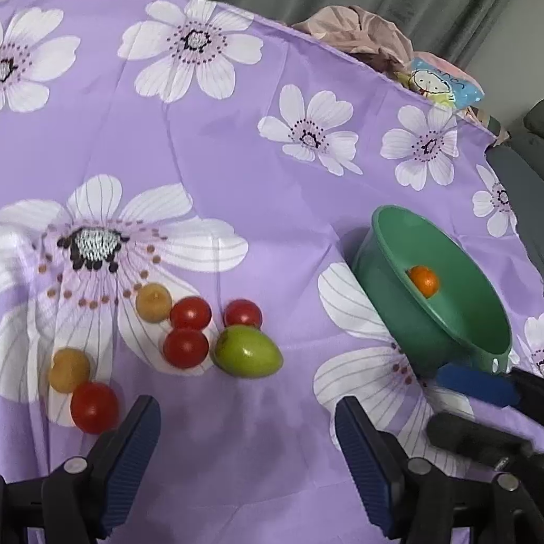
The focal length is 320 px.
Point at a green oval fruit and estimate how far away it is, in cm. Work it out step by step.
Pixel: (247, 352)
Edge pixels: (219, 337), (277, 370)
Size in pixels = √((277 − 219)² + (370 − 337)²) = 67 px
True size ≈ 4.4 cm
Distance = focal length × true size / size in pixels = 320 × 4.4 / 67 = 21.0 cm
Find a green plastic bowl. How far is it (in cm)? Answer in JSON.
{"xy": [466, 299], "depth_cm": 35.3}
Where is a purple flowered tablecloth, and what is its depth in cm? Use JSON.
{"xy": [197, 149], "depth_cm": 39.0}
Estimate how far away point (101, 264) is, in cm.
20.8
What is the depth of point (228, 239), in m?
0.258
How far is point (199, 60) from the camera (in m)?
0.412
